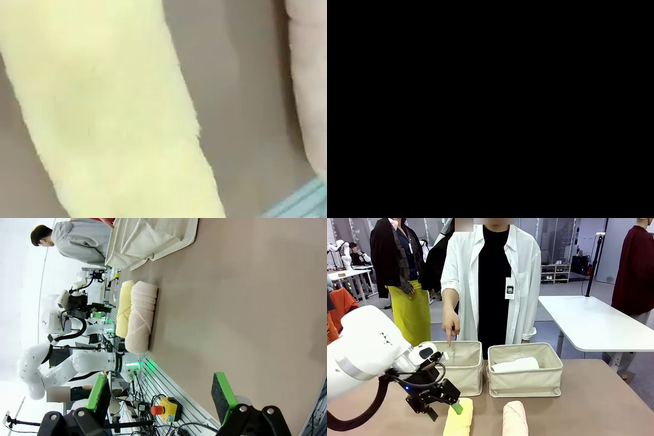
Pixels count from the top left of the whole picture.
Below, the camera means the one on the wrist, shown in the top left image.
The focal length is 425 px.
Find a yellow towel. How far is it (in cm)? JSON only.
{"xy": [97, 107], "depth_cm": 17.1}
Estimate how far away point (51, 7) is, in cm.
15.6
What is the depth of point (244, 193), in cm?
31.3
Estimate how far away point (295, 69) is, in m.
0.288
